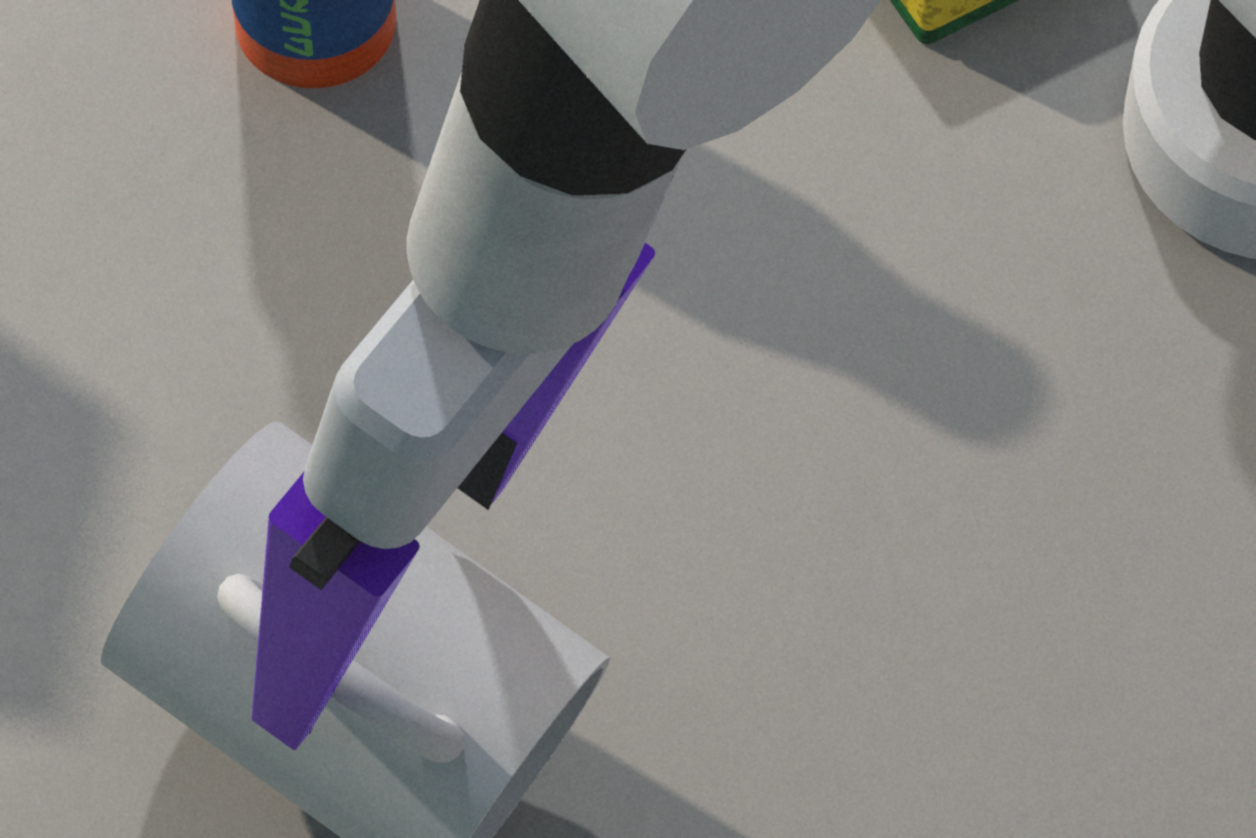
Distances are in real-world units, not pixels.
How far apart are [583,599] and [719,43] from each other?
413mm

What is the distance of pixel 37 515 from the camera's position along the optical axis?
4.052ft

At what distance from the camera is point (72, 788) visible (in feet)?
3.935

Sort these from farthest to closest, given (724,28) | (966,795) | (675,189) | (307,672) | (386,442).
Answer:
(675,189) > (966,795) > (307,672) > (386,442) > (724,28)

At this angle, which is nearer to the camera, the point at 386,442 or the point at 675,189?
the point at 386,442

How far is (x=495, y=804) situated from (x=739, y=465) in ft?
0.390

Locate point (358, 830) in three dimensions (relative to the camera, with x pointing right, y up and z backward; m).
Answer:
(-0.065, -0.099, -1.138)

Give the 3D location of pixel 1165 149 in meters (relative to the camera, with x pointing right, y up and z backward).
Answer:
(0.142, 0.071, -1.252)

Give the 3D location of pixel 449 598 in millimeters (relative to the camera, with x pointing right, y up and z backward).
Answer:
(-43, -43, -1135)

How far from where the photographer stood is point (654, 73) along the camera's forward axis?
2.691 feet

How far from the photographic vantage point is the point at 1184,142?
1.249 m

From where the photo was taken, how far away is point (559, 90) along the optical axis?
0.869 m

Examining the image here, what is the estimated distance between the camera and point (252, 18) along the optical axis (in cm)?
127.5

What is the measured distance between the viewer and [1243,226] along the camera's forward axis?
4.119 feet

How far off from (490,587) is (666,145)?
31.6 cm

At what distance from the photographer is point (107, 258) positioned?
1.271 m

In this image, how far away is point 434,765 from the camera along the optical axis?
1.121 m

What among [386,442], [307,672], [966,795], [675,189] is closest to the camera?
[386,442]

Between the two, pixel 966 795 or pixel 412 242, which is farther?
pixel 966 795

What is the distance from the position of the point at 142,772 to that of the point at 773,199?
0.770 feet

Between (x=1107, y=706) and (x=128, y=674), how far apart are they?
25.2cm

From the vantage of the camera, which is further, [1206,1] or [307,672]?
[1206,1]
